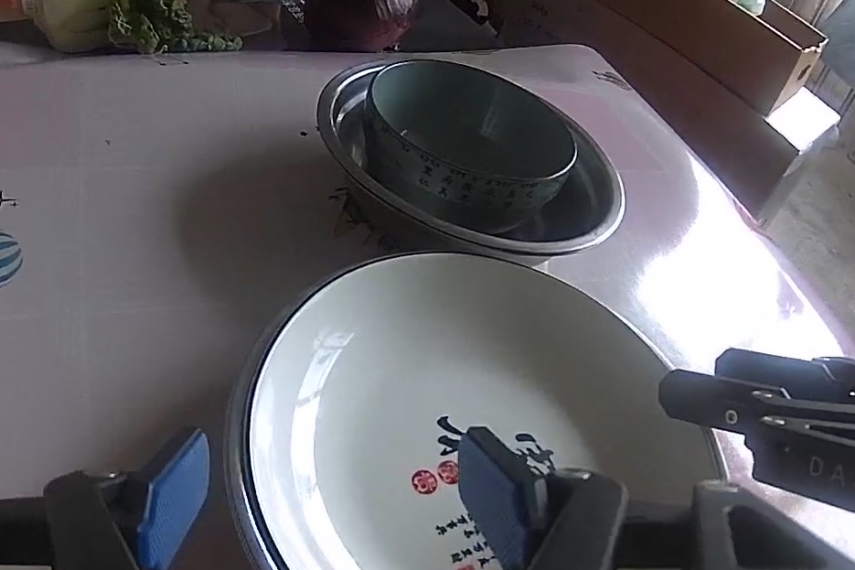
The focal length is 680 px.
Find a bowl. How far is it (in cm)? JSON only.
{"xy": [461, 138], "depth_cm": 37.9}
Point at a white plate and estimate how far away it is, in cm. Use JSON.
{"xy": [415, 349], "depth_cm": 27.5}
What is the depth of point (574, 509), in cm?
8.6
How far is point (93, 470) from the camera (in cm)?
23.1
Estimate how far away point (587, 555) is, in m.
0.07
